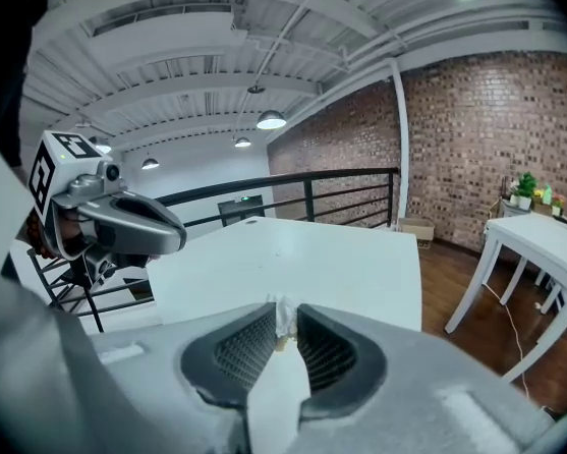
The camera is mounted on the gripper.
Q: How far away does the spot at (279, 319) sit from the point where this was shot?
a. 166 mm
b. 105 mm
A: b.
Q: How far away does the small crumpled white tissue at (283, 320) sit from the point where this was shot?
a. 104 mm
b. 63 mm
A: a.
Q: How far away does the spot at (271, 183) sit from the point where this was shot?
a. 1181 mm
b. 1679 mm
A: a.
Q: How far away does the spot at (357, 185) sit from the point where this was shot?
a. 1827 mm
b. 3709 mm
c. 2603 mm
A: c.
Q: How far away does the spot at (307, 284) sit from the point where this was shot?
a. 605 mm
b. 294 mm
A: b.
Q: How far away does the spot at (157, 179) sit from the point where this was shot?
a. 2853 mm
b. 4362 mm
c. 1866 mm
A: b.
